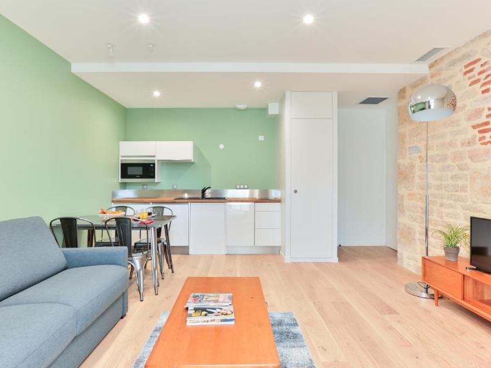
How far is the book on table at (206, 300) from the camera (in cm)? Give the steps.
Endpoints: (187, 300), (232, 299)
True size ≈ 29.2 cm
Size in the image = √((232 - 187)² + (300 - 299)²) = 45 px
Focal length ≈ 300 px
Distance = focal length × true size / size in the image = 300 × 29.2 / 45 = 194.7 cm
